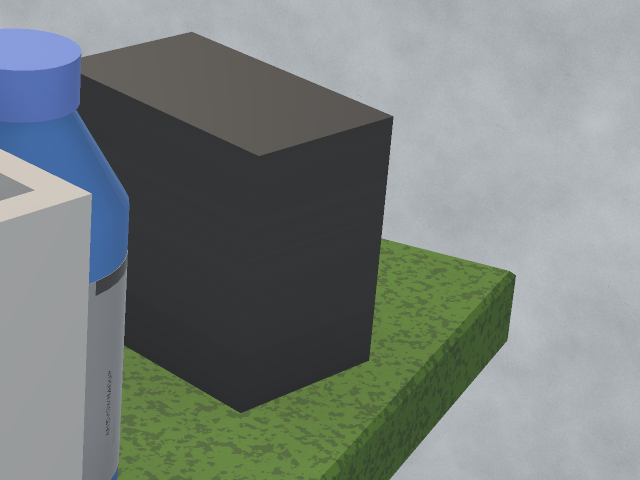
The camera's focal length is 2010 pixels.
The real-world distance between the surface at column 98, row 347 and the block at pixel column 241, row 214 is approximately 84 mm.
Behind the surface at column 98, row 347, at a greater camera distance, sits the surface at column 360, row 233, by 103 mm.
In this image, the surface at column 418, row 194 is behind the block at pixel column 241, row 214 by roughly 462 mm.
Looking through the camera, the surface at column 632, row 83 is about 960 mm away.
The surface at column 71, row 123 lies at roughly 484 mm from the camera.
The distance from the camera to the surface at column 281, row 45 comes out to 1031 mm.
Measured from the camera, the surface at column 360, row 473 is 585 mm away.
